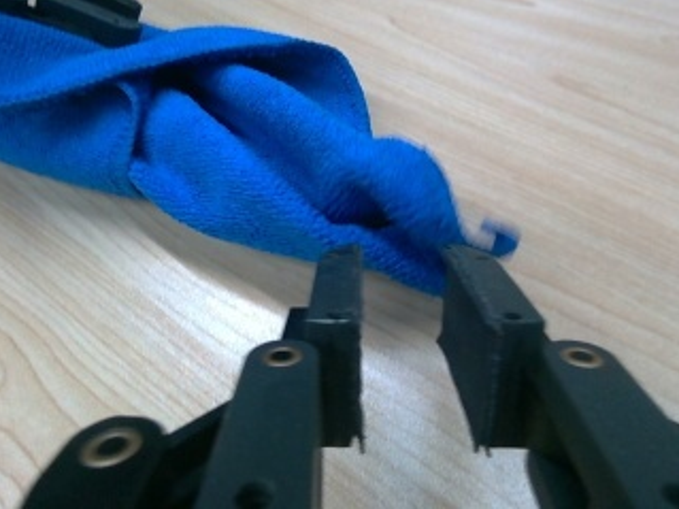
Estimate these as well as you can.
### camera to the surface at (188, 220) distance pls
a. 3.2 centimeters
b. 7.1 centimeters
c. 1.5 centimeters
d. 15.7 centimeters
d.

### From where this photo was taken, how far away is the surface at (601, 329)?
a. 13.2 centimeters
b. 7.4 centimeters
a.

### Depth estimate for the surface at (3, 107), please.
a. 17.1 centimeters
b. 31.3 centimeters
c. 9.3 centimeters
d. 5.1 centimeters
a.

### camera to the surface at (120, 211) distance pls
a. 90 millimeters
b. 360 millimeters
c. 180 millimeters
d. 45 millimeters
c.

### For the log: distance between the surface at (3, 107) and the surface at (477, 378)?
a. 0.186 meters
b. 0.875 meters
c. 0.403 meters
a.

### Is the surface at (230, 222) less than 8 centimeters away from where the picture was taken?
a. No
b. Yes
a.

